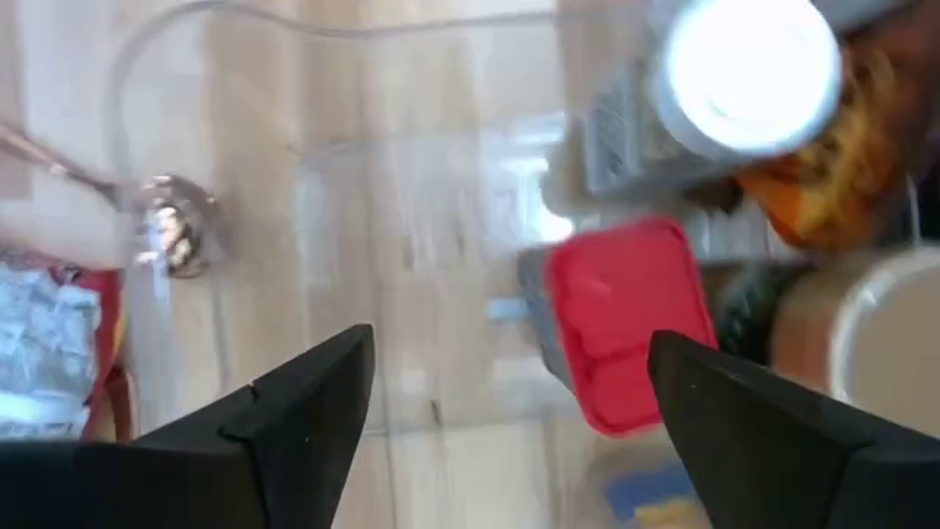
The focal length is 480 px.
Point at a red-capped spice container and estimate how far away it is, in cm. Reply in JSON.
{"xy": [622, 272], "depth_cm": 15.1}
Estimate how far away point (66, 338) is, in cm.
20.4
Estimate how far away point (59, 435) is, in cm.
20.2
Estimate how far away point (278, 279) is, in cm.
23.5
